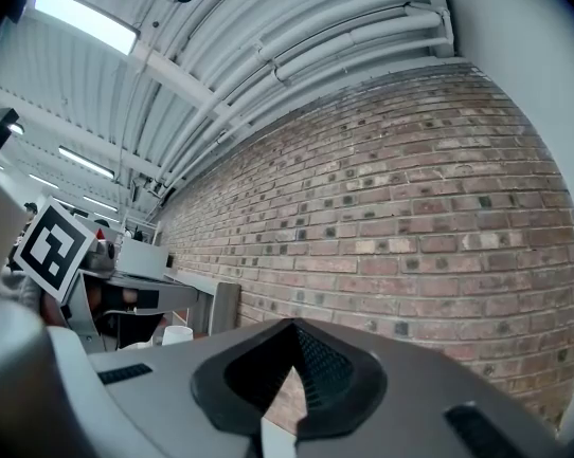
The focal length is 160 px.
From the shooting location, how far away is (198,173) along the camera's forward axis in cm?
196.3

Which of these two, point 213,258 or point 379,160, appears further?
point 213,258

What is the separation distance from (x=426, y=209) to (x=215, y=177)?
160.9 cm

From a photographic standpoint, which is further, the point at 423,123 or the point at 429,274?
the point at 423,123

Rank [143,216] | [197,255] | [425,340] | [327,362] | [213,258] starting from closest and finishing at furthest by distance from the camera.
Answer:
[327,362] < [425,340] < [213,258] < [197,255] < [143,216]

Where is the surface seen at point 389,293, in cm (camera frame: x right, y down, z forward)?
(28.5, 17.7, 37.8)

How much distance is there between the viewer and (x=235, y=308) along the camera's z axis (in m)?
0.690

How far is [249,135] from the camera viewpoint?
4.400ft

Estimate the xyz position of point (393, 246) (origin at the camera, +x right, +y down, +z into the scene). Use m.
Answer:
(0.311, 0.049, 0.414)

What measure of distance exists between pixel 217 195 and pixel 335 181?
1.011 m

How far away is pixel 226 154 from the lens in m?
1.531

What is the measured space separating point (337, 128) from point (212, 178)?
1.273 metres

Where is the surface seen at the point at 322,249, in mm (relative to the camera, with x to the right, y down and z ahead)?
(125, 70, 552)

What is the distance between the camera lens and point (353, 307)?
423mm

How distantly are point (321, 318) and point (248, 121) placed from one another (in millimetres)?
1395

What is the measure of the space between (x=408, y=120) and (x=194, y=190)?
81.18 inches

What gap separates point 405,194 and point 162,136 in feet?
8.878

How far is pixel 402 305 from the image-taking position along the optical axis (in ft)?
1.133

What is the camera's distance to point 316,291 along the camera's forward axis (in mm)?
512

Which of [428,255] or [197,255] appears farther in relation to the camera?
[197,255]

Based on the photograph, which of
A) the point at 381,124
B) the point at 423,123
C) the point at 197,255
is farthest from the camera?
the point at 197,255

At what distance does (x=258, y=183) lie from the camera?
3.096ft

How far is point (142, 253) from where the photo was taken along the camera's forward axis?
4.098 feet
